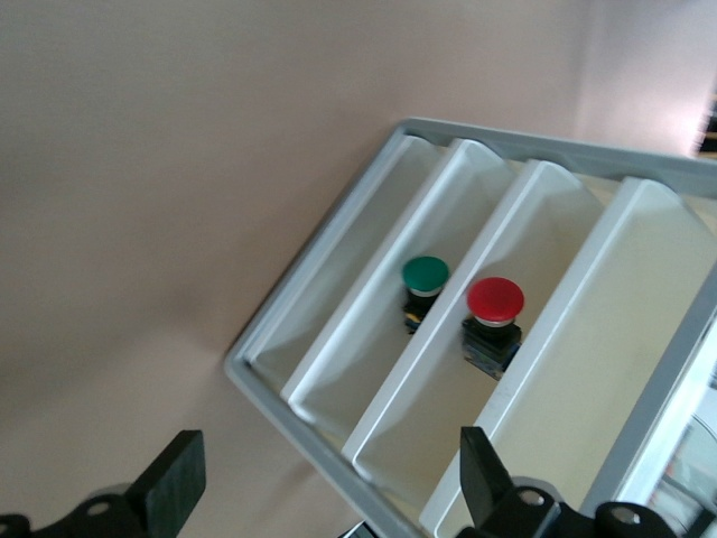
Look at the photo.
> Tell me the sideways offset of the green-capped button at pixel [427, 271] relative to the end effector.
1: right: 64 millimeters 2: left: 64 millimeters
1
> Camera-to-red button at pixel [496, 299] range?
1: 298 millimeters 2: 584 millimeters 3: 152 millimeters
1
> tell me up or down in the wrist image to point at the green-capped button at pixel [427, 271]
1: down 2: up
2
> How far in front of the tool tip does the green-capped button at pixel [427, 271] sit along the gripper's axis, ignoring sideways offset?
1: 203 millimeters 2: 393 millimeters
1
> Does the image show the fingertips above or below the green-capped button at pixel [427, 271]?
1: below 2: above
1
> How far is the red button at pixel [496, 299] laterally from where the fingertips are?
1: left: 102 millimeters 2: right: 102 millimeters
2
